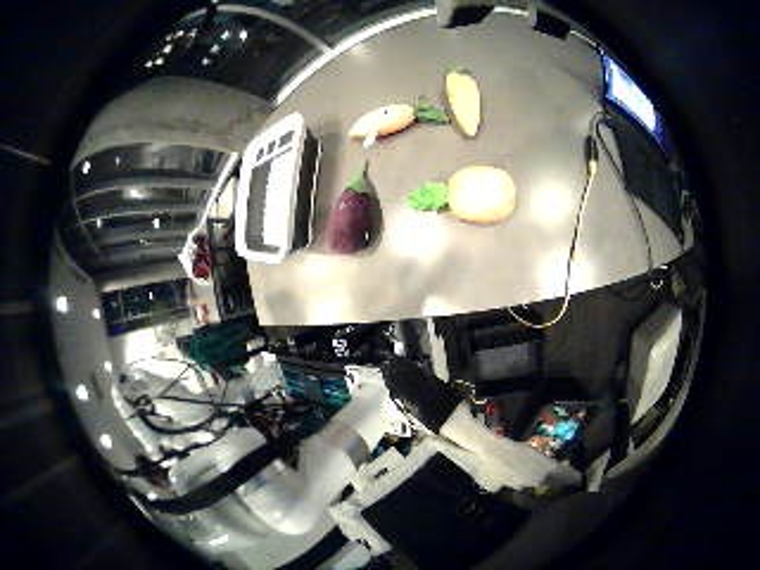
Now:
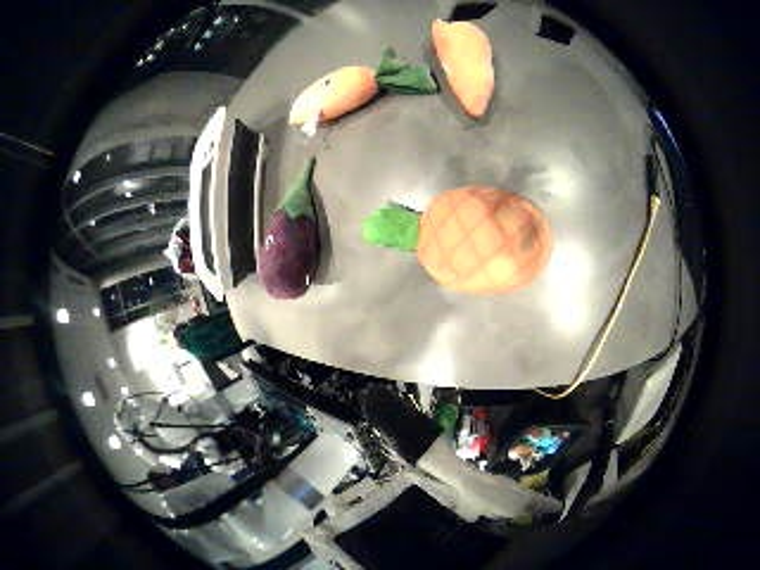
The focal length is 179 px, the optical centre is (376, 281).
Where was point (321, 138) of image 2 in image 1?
[374, 148]
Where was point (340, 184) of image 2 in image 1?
[389, 176]
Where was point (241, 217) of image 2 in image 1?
[302, 200]
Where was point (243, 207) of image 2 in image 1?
[304, 193]
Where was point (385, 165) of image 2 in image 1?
[420, 164]
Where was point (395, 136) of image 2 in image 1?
[425, 148]
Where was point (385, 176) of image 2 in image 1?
[420, 171]
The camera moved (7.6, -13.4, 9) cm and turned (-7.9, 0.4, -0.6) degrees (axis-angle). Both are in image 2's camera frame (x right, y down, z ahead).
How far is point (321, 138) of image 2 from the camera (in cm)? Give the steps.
Same point in image 1: (374, 148)
Lens distortion: too large to triangulate
Depth ≈ 22.1 cm
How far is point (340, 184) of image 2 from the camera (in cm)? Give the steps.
Same point in image 1: (389, 176)
Lens distortion: too large to triangulate
Depth ≈ 22.6 cm
